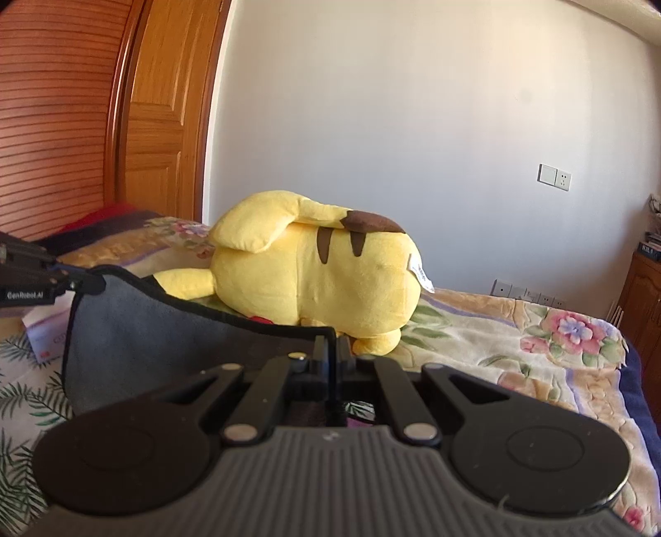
Operator: Does the spot at pixel (x=367, y=307) or the spot at pixel (x=533, y=345) sit farther from the camera?
Robot: The spot at pixel (x=533, y=345)
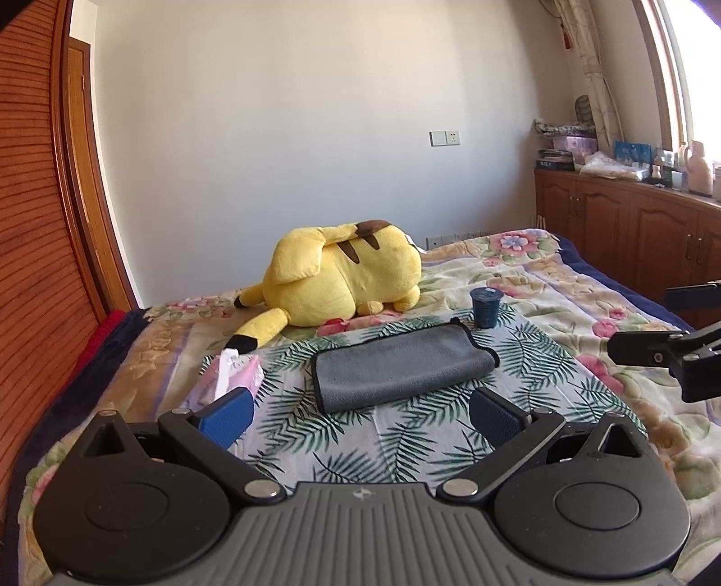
Operator: Does the spot at pixel (x=398, y=465) or the spot at pixel (x=423, y=209) sit farther from the camera?
Robot: The spot at pixel (x=423, y=209)
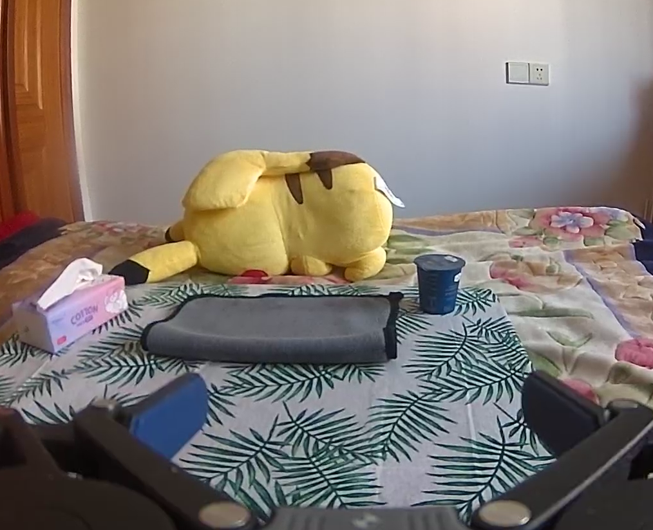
Operator: Does the spot at pixel (x=306, y=295) or the spot at pixel (x=617, y=372) sit farther from the camera?
Robot: The spot at pixel (x=306, y=295)
